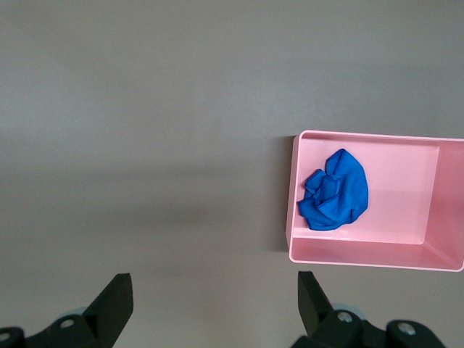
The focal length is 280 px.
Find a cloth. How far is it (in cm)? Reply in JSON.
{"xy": [336, 199], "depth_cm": 56.2}
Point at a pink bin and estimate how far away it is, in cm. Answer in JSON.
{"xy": [409, 228], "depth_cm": 60.7}
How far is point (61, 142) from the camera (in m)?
0.60
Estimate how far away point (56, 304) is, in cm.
65.9
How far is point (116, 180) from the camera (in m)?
0.61
